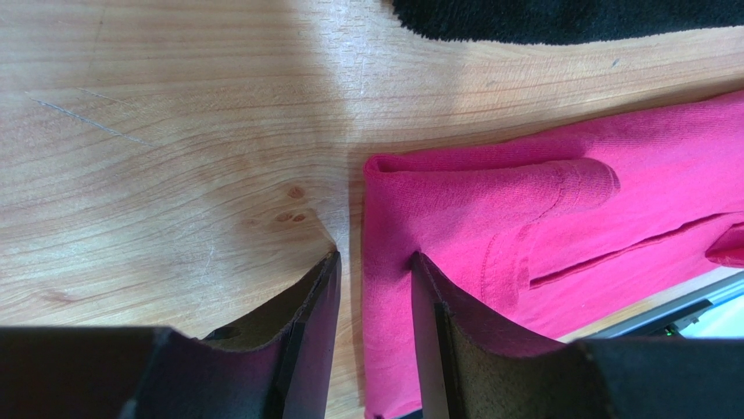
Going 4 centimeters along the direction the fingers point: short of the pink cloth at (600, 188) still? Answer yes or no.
no

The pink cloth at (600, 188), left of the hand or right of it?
right

